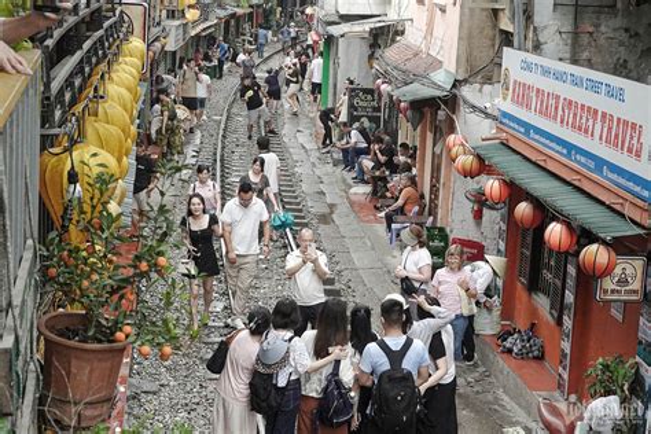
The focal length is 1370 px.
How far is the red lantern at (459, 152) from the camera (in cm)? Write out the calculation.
Edge pixels: (449, 157), (466, 146)
Real size ≈ 25.8 cm
Size in the image = √((466 − 449)² + (157 − 146)²) = 20 px
Distance = focal length × real size ÷ size in the image = 1370 × 25.8 ÷ 20 = 1767.3 cm
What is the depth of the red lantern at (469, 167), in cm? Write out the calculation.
Edge pixels: (453, 165), (485, 165)
Real size ≈ 39.2 cm
Size in the image = 485 − 453 = 32 px
Distance = focal length × real size ÷ size in the image = 1370 × 39.2 ÷ 32 = 1678.3 cm
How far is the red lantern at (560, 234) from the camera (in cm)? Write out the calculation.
Edge pixels: (543, 236), (577, 236)
Real size ≈ 32.0 cm
Size in the image = 577 − 543 = 34 px
Distance = focal length × real size ÷ size in the image = 1370 × 32.0 ÷ 34 = 1289.4 cm
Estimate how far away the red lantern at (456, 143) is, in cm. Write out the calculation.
Edge pixels: (445, 143), (467, 143)
Real size ≈ 28.6 cm
Size in the image = 467 − 445 = 22 px
Distance = focal length × real size ÷ size in the image = 1370 × 28.6 ÷ 22 = 1781.0 cm
